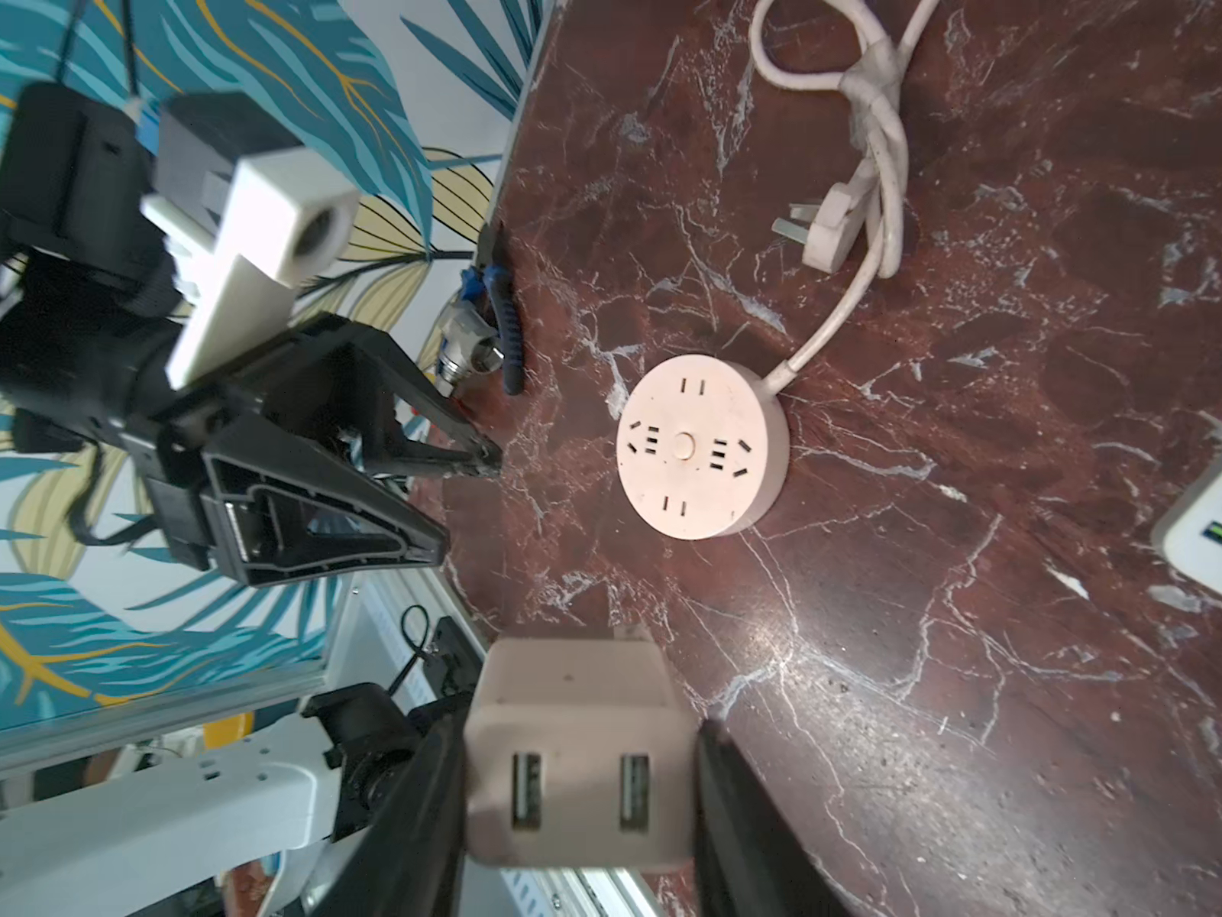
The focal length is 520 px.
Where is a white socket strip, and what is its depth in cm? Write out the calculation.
Position in the image: (701, 428)
Edge pixels: (616, 447), (787, 447)
Span in pixels = 787 - 616 = 171 px
Actual span ≈ 10.3 cm
Distance = focal length · actual span / span in pixels = 520 · 10.3 / 171 = 31.3 cm
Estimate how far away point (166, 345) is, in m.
0.207
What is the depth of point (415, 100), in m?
0.477
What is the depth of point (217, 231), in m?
0.157
